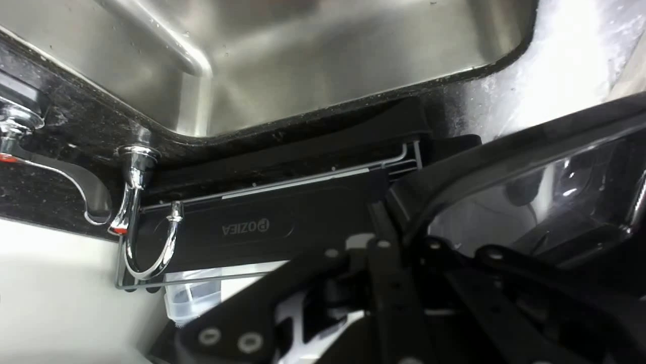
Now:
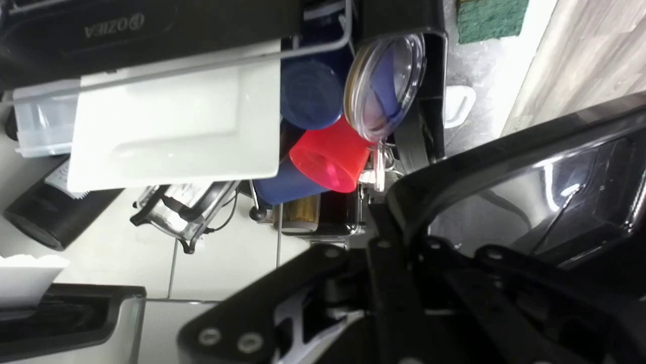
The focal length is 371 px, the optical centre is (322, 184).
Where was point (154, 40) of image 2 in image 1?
[279, 242]
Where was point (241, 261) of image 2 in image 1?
hidden
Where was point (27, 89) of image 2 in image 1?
[181, 273]
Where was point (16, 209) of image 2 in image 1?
[158, 353]
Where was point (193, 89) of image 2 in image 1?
hidden
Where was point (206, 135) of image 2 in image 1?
hidden
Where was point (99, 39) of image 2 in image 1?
[234, 237]
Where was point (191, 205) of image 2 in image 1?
hidden
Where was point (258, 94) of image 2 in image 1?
hidden
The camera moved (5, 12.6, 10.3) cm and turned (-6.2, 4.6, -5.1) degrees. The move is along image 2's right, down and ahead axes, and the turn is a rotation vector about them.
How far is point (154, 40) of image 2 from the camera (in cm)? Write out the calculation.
Match in image 1: (279, 242)
Lens distortion: small
Without the rotation = (279, 242) rotated by (6.2, -4.6, 5.1) degrees = (246, 197)
Disparity in y = 197 - 40 = 157 px
Pixels from centre = 197 - 184 = 13 px
Depth = (focal length × move down - pixels from centre × move ahead) / disparity = (371 × 12.6 - 13 × 10.3) / 157 = (4674.6 - 133.9) / 157 = 4540.7 / 157 = 28.9 cm
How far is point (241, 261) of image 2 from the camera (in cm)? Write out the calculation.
Match in image 1: hidden, so can't triangulate
Depth by eye ≈ 95.2 cm
